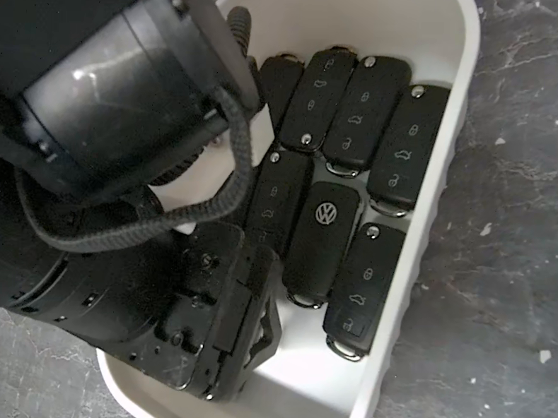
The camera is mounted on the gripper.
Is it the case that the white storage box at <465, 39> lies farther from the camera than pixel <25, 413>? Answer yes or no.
no
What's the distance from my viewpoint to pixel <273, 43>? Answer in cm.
About 32.2 cm from the camera.
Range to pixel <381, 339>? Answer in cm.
Somewhere near 19.5 cm.
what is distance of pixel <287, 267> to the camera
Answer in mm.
275 mm or so.
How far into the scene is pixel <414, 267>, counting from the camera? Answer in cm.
20.5 cm from the camera.
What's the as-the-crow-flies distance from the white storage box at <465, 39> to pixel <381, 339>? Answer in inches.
I'd say 5.0 in.
